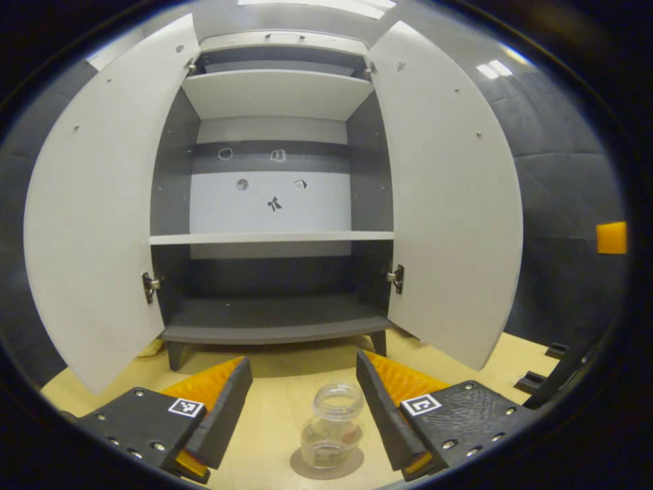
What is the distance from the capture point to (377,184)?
51.8 centimetres

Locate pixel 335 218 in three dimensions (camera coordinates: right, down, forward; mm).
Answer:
(31, -101, 714)

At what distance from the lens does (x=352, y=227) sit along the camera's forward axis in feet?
2.295

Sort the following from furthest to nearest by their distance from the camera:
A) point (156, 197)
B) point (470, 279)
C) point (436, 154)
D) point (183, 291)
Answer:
1. point (183, 291)
2. point (156, 197)
3. point (436, 154)
4. point (470, 279)

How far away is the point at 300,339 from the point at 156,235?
0.375 m

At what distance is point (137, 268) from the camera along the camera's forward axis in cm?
25.7

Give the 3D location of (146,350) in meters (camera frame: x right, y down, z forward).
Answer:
(-0.447, 0.310, 0.345)

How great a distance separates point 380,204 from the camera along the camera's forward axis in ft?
1.659

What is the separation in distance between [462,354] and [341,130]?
2.599 feet

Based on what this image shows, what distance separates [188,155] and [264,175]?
0.255 m

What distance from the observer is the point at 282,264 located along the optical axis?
0.629 m

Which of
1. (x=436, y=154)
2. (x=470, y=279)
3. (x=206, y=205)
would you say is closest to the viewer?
(x=470, y=279)

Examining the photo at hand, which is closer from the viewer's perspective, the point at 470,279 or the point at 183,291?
the point at 470,279

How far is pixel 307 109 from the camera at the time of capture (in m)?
0.574

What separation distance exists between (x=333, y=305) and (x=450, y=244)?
34.8cm

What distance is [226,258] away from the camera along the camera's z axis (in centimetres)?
57.7

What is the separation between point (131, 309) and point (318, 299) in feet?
1.493

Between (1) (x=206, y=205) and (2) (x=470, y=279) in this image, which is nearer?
(2) (x=470, y=279)

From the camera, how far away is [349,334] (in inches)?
15.96

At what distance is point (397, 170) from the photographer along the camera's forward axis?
0.405m

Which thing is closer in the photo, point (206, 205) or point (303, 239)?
point (303, 239)

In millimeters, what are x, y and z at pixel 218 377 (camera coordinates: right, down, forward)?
(-61, 90, 94)

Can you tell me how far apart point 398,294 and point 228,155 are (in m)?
0.650
